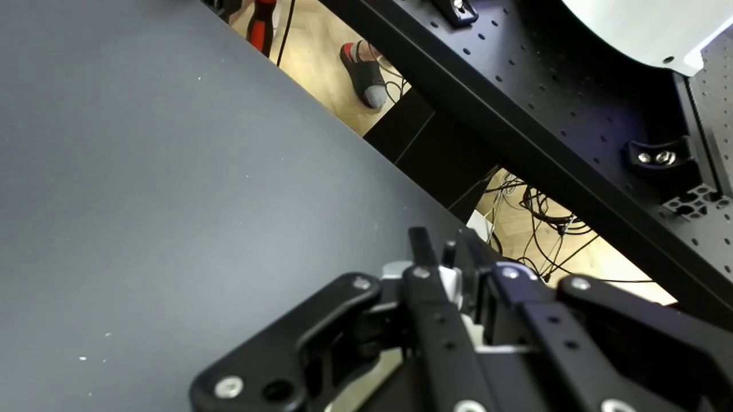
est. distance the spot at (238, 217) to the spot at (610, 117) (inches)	11.7
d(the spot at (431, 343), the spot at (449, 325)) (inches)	0.3
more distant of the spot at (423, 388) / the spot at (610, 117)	spot at (610, 117)
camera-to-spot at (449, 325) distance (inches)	3.7
